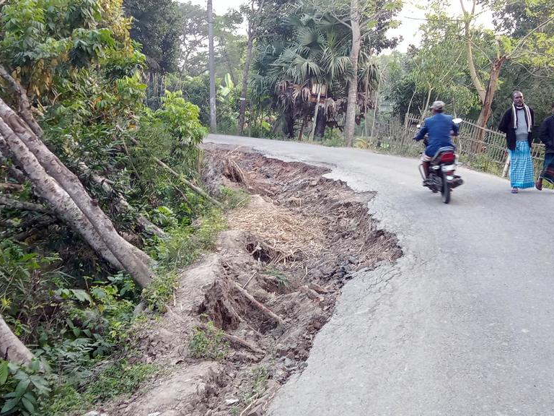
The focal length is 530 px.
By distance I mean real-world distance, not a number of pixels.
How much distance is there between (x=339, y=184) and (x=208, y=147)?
24.5 feet

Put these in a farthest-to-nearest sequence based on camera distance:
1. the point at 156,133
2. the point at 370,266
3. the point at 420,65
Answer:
the point at 420,65 → the point at 156,133 → the point at 370,266

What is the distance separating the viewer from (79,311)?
5087 mm

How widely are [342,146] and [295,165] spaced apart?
9997 mm

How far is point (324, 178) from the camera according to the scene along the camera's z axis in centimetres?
1120

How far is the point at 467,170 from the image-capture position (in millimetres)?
12193

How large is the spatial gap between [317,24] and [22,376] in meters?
23.8

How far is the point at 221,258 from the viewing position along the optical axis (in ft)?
21.0

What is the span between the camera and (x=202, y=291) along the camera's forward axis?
5.38m

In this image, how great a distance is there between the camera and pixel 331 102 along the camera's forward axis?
84.6ft

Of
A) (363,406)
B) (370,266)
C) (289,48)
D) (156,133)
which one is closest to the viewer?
(363,406)

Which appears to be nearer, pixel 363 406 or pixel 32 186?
pixel 363 406

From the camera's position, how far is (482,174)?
1205 centimetres

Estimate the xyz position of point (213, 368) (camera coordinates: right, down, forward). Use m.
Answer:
(-0.49, 1.25, 4.09)

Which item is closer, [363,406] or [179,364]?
[363,406]

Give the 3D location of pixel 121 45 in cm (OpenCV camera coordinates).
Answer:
(-301, -314, 1025)

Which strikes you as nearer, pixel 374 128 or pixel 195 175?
pixel 195 175

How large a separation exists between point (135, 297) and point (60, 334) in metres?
1.02

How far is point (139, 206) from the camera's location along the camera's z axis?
8436 mm

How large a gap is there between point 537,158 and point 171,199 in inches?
365

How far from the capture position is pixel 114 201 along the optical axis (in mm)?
7685

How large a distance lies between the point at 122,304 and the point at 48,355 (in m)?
1.00

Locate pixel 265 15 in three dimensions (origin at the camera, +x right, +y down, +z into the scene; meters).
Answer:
(-0.61, -10.59, 28.97)
